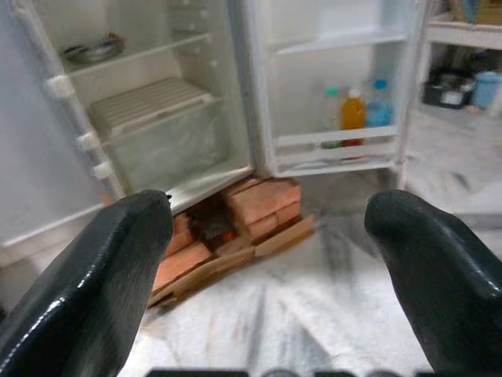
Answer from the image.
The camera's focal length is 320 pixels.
Q: Of two statements, 'the bottle located at x=379, y=109 is left of the centre' and 'the bottle located at x=379, y=109 is right of the centre', which is true, the second or the first?
A: the second
Q: Which way must the camera pan, right or left, for the bottle located at x=379, y=109 to arrive at the middle of the frame?
A: right
